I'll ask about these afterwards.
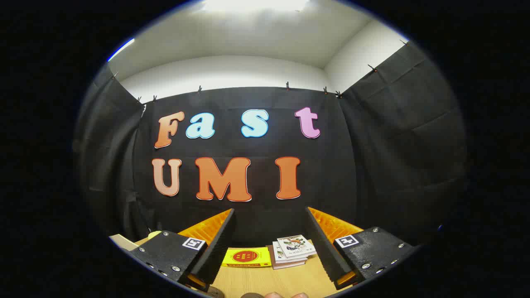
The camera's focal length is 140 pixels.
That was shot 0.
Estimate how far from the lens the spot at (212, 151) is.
825 mm
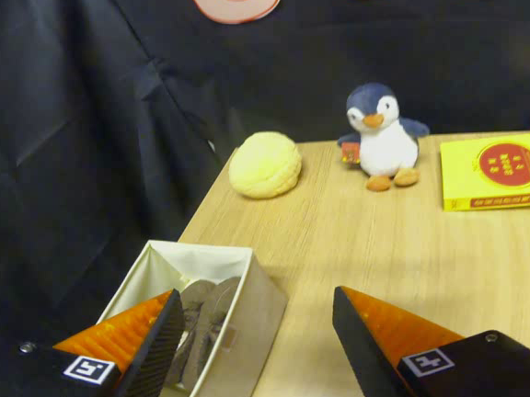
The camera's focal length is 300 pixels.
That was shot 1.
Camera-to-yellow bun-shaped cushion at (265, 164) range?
631 mm
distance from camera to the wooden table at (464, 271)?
391 mm
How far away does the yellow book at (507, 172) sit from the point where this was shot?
422 mm
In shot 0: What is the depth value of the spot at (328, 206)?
810 mm
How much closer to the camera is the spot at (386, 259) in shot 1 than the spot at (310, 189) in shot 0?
357 mm
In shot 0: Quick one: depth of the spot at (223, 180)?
774 mm
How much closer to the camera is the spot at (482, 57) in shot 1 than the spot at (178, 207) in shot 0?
205 mm
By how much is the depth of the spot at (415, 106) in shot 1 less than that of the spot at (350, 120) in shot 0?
317 mm
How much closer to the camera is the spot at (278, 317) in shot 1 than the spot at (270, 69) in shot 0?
1042 mm
